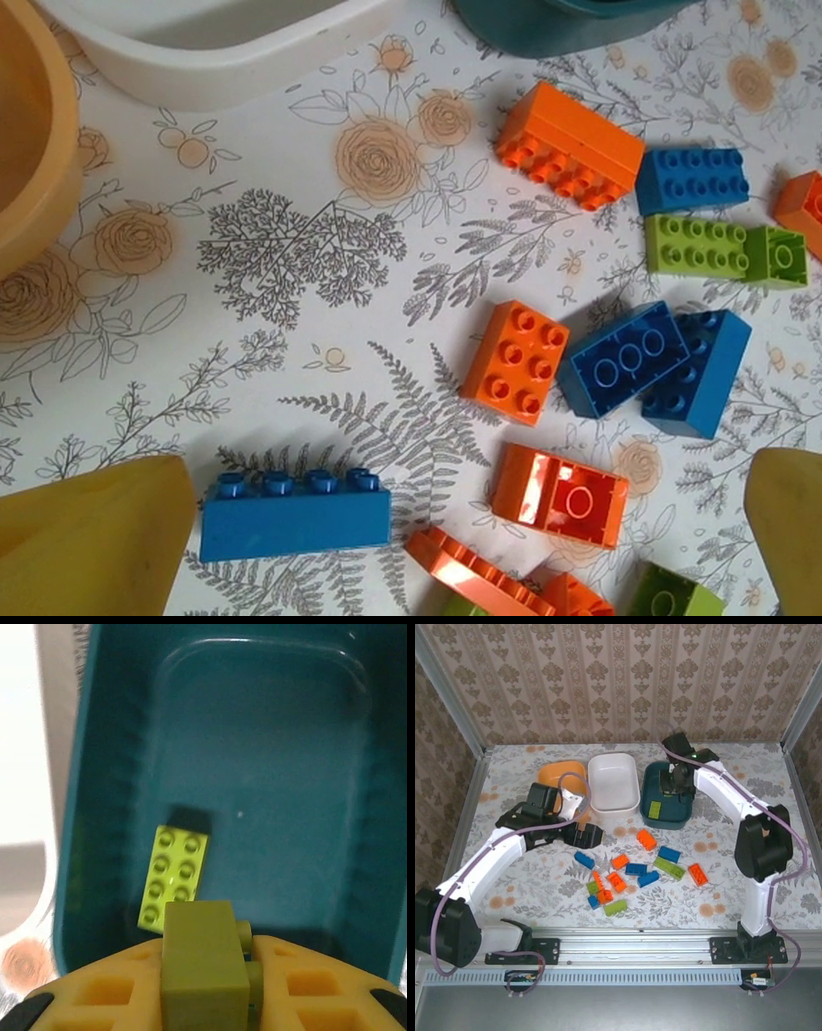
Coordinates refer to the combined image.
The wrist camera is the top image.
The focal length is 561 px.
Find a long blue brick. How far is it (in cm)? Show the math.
Location: (292, 513)
Endpoints: (293, 479), (296, 555)
Span in the image = √((296 − 293)² + (555 − 479)²) = 76 px
Real span ≈ 2.6 cm
Distance from the camera = focal length × real span ÷ span in the image = 561 × 2.6 ÷ 76 = 19.2 cm
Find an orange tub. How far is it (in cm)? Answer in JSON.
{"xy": [16, 144], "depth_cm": 20.2}
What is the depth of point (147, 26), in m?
0.23
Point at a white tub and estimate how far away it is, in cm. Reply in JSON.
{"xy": [209, 36], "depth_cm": 23.6}
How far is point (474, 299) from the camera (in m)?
0.26
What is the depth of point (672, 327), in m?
0.28
